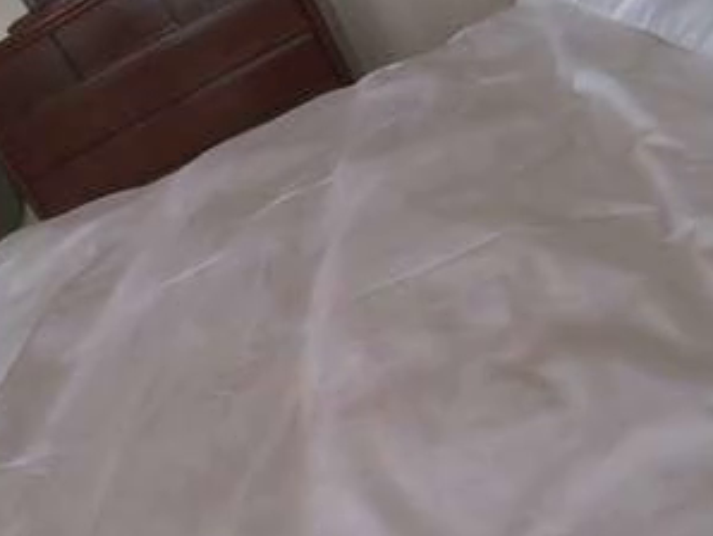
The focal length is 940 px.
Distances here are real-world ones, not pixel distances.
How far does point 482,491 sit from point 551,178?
359mm

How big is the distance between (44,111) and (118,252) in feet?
6.452

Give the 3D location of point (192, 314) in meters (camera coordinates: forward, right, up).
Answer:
(0.917, -0.161, -0.047)

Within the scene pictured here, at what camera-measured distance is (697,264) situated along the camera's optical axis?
60.6 cm

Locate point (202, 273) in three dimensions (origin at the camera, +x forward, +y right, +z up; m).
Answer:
(0.999, -0.164, -0.008)

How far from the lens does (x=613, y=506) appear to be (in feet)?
1.517

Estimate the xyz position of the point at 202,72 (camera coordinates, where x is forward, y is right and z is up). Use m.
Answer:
(2.965, -0.478, 0.597)

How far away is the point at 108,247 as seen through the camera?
4.139 feet

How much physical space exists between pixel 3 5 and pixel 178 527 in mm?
3149

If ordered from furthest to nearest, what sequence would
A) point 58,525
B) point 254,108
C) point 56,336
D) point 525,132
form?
point 254,108
point 56,336
point 525,132
point 58,525

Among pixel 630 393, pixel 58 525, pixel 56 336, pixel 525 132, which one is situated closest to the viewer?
pixel 630 393

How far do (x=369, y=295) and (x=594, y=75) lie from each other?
0.380 m

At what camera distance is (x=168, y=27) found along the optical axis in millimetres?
2912

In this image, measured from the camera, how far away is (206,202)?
1201 mm

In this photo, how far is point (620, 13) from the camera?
3.541 feet

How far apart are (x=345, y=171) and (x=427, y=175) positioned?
172 millimetres

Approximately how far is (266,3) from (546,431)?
2.546 m

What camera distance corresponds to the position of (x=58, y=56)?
2.938 meters

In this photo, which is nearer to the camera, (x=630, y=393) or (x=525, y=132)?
(x=630, y=393)

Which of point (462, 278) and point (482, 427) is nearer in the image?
point (482, 427)

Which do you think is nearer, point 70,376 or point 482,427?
point 482,427

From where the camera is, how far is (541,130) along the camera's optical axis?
35.57 inches

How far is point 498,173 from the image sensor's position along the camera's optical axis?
84.9cm
